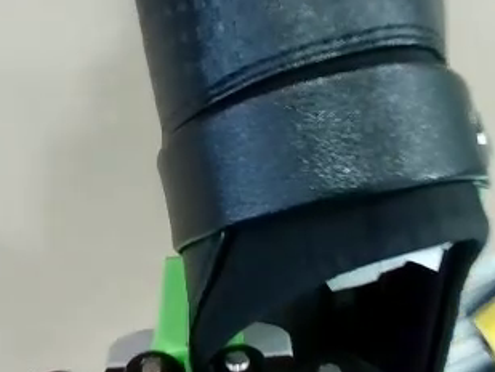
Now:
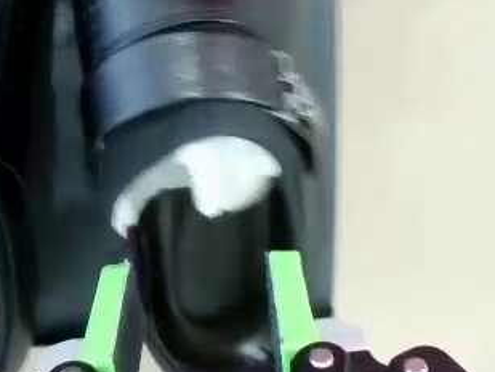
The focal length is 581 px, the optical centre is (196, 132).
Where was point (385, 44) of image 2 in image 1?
out of view
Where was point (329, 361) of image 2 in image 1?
on the gripper
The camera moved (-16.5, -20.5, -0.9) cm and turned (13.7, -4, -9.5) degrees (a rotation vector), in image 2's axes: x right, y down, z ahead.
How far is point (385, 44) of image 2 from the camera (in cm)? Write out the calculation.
Same point in image 1: out of view, so can't triangulate
Depth ≈ 34.2 cm
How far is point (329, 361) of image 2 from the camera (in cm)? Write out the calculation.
Same point in image 1: it moves with the camera, so can't triangulate
Depth ≈ 10.0 cm
